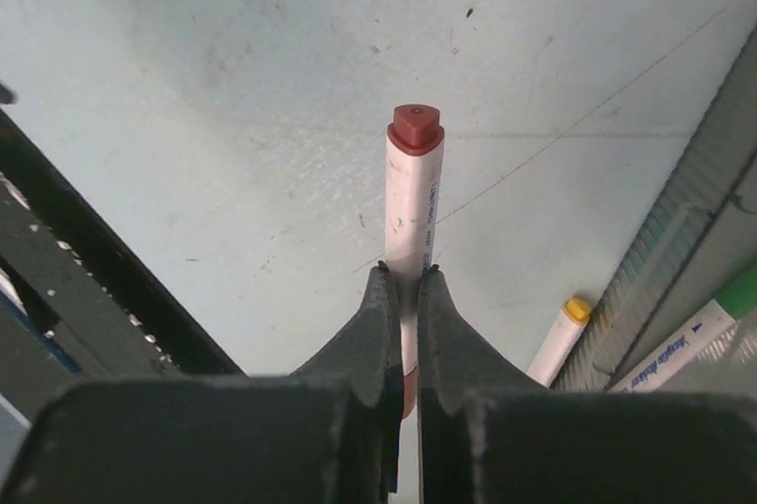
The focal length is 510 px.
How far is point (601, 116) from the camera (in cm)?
20.3
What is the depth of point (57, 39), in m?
0.231
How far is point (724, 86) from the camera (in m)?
0.189
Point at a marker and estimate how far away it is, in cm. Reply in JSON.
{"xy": [413, 155], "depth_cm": 10.9}
